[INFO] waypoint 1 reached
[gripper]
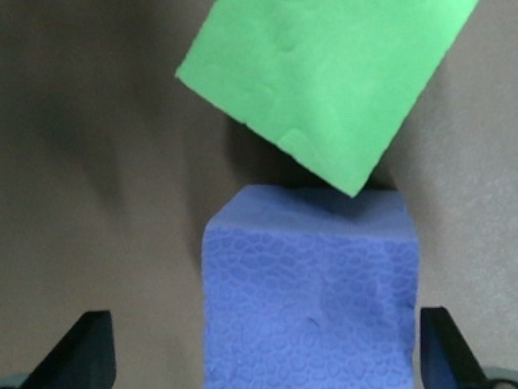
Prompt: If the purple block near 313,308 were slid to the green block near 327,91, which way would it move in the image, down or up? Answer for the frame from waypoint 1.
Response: Up.

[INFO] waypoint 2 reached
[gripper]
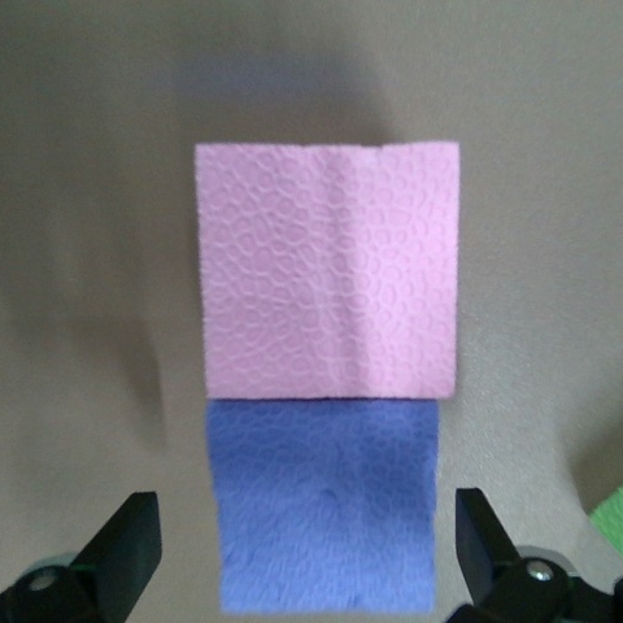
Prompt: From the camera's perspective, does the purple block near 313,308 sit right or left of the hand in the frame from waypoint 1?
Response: Right.

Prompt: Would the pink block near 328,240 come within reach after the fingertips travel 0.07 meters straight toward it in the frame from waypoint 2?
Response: No.

